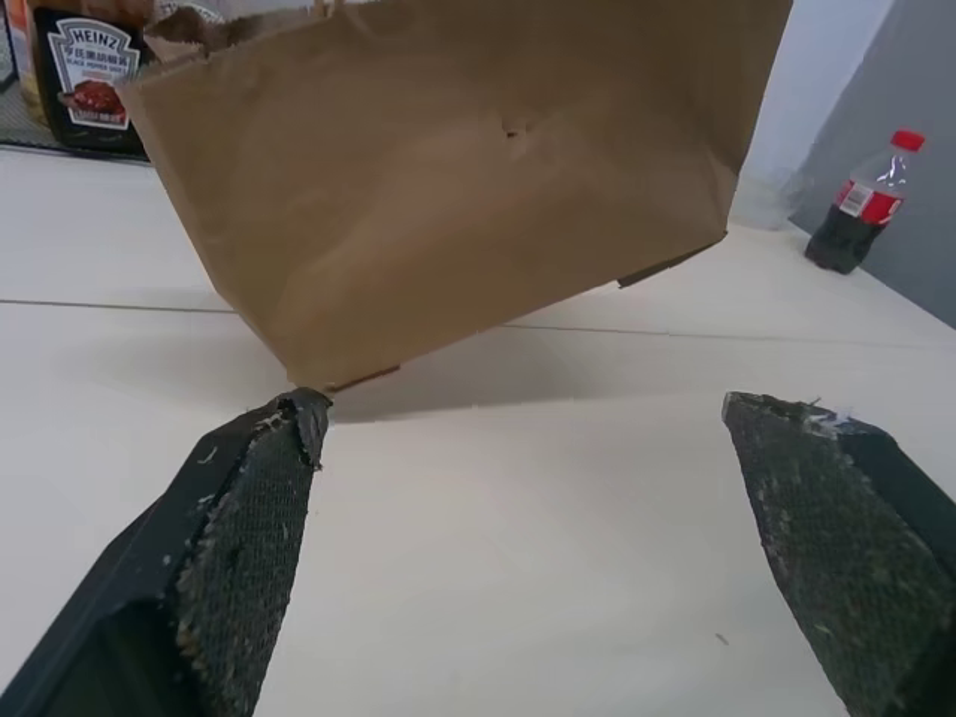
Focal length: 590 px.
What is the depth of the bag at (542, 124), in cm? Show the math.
Physical size ≈ 23.3 cm
Opposite edges: (194, 244), (778, 44)
Size in pixels = sqrt((778 - 194)^2 + (244 - 44)^2) = 617 px
Depth = focal length * physical size / size in pixels = 590 * 23.3 / 617 = 22.3 cm
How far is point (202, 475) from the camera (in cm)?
7.0
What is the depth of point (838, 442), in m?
0.074
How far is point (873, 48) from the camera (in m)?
0.800
